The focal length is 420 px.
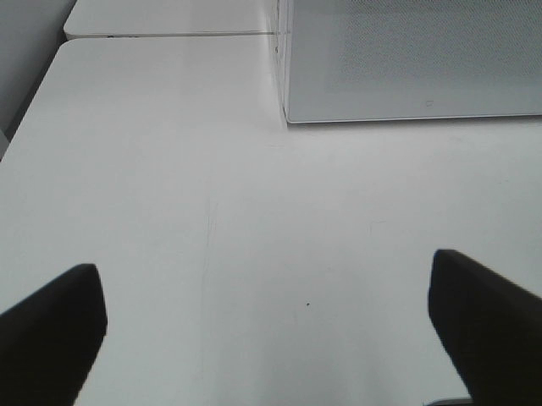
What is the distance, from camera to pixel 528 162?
0.504 meters

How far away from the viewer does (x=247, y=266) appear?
40.9 centimetres

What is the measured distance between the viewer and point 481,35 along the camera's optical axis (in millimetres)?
458

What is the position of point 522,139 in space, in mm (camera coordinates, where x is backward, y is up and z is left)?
(-531, 57, -319)

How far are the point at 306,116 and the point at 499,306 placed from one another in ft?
1.471

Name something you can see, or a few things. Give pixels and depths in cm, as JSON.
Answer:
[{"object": "microwave", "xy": [407, 59], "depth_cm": 47.5}]

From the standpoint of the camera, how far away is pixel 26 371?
85mm

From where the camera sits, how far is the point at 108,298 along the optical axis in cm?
38.7

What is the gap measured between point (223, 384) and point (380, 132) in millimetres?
354

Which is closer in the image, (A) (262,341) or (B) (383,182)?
(A) (262,341)

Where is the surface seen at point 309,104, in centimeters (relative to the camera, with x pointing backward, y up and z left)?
(-50.9, 9.8, -4.9)

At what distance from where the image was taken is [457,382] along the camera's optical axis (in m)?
0.340

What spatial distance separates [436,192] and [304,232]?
0.161 metres

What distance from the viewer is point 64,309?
3.92 inches

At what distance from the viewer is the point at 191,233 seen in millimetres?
435

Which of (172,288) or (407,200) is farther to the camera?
(407,200)

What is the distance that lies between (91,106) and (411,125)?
0.429m

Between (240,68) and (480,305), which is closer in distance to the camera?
(480,305)
